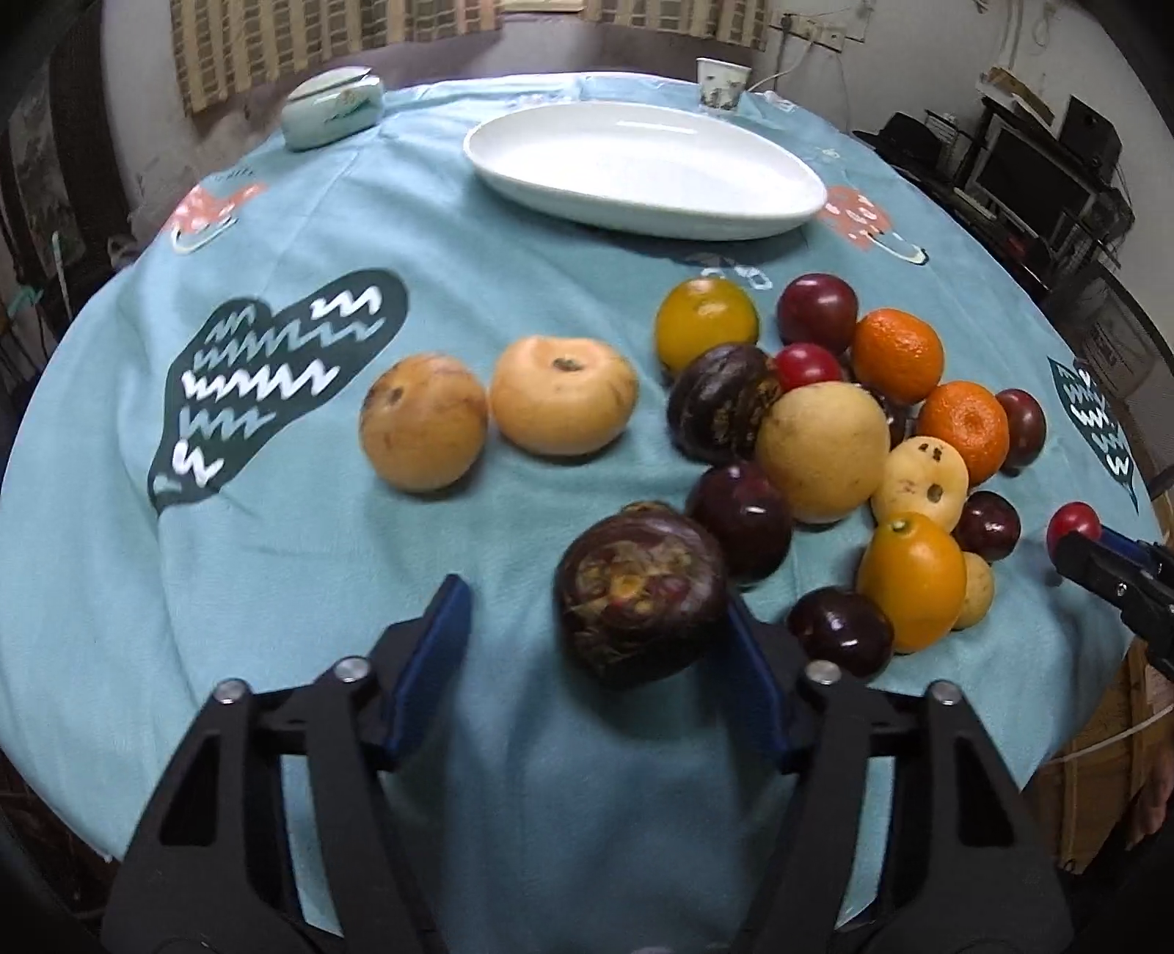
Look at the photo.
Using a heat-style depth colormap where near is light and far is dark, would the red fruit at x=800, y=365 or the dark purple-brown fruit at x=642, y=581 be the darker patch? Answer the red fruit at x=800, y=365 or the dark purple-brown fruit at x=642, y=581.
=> the red fruit
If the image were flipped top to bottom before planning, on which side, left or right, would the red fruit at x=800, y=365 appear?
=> right
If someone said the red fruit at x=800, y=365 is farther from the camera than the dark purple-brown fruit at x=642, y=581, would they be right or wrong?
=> right
